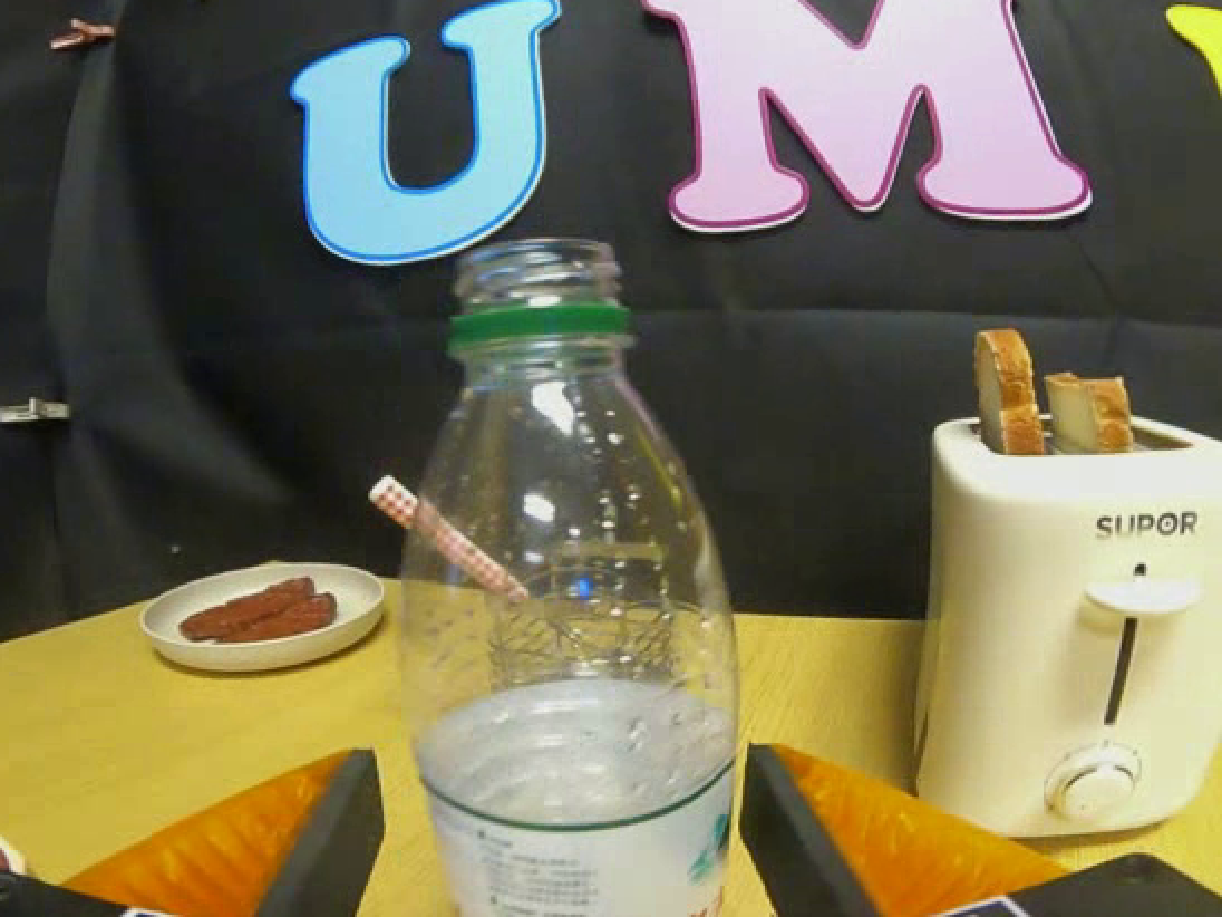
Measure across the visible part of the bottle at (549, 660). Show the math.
Actual span: about 5.8 cm
Edges: (401, 676), (732, 641)
Span in the image = sqrt((732 - 401)^2 + (676 - 641)^2) = 333 px
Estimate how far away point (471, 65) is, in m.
0.626
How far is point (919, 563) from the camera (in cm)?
53.2
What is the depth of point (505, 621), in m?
0.114
